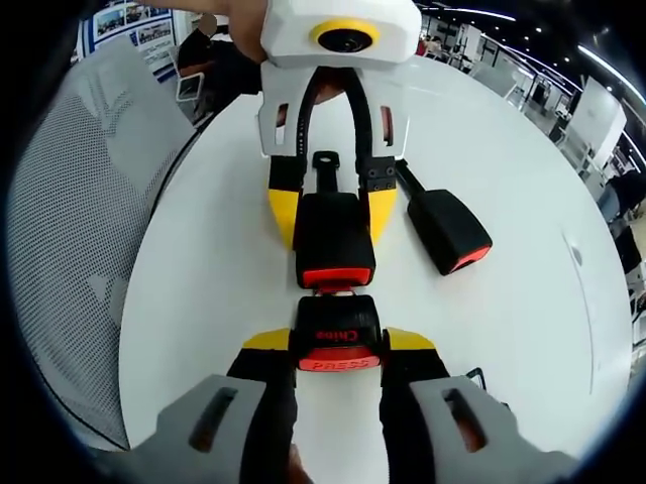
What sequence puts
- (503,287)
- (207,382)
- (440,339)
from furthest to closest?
(503,287) > (440,339) > (207,382)

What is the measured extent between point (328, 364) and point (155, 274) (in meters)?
0.16

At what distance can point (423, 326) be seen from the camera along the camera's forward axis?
134 millimetres

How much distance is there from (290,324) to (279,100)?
0.14m

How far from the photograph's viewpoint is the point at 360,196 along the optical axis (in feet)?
0.48

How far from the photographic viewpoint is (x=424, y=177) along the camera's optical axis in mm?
218

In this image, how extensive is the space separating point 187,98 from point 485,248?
5.831 feet

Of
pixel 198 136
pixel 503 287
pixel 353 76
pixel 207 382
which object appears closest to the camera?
pixel 207 382

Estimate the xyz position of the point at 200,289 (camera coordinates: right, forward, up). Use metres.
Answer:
(-0.098, 0.138, -0.038)

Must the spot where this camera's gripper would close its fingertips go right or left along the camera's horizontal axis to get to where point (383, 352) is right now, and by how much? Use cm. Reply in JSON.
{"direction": "right", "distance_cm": 2.4}

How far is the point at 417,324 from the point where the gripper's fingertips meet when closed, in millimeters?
59

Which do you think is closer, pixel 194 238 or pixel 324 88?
pixel 324 88

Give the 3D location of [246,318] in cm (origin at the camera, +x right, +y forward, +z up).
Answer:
(-5.6, 13.1, -5.3)

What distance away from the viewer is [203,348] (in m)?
0.12

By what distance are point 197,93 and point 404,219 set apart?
64.75 inches

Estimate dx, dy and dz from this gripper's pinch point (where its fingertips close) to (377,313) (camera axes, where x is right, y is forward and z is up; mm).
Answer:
(25, 0, 17)

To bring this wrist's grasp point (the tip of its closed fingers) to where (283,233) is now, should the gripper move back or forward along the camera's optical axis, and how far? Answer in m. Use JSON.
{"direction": "forward", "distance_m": 0.024}

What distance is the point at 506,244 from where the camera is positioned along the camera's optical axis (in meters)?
0.18

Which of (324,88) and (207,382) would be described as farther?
(324,88)

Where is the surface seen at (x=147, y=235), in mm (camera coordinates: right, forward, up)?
(-185, 160, 5)

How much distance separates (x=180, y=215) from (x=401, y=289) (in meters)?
0.21

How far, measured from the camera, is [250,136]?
250mm

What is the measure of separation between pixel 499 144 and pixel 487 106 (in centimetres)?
31.3

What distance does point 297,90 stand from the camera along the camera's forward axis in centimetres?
10.0

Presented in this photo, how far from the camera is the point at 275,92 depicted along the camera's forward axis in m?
0.10

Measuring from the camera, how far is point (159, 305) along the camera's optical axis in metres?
0.13

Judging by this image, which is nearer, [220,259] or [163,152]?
[220,259]
